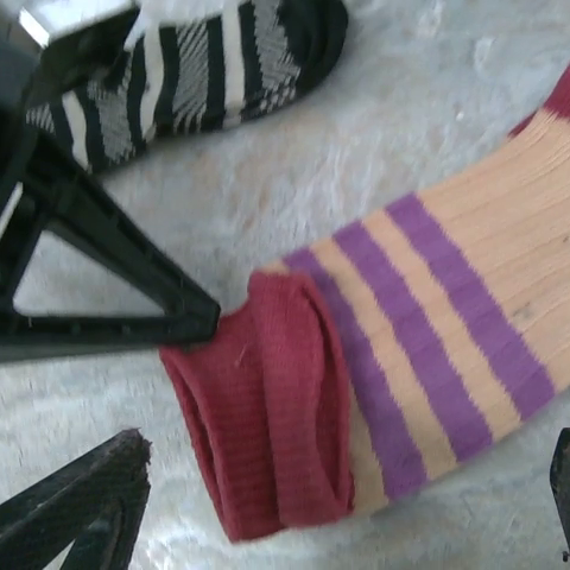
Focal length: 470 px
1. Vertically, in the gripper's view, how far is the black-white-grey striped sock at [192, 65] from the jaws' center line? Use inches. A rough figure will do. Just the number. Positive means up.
+3
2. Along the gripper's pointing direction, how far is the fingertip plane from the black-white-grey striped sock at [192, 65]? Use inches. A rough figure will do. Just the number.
8
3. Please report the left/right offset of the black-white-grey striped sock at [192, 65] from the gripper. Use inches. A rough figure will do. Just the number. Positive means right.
-3
